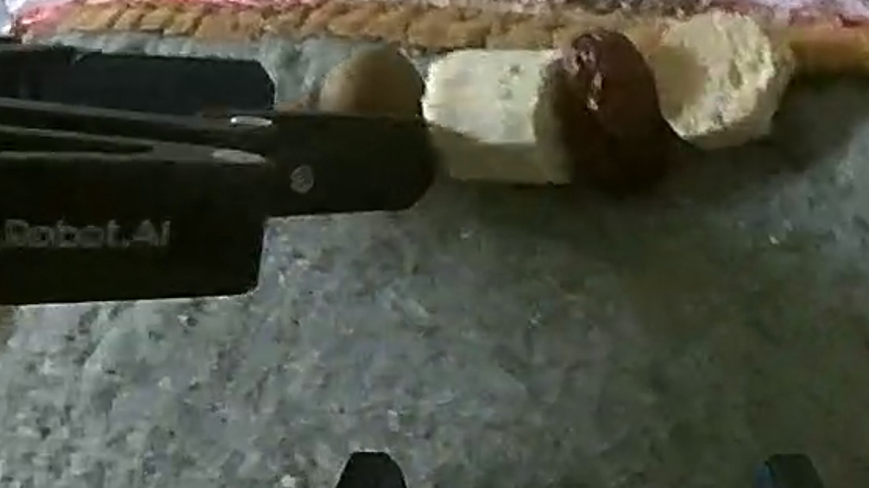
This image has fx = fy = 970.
Is the 0.32 inches finger gap wide enough to fit the brown fruit at (618, 138)? Return JSON. Answer: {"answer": false}
Tell me which way the white chunk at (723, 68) should move sideways to be centred in the frame. Return JSON. Answer: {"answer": "left"}
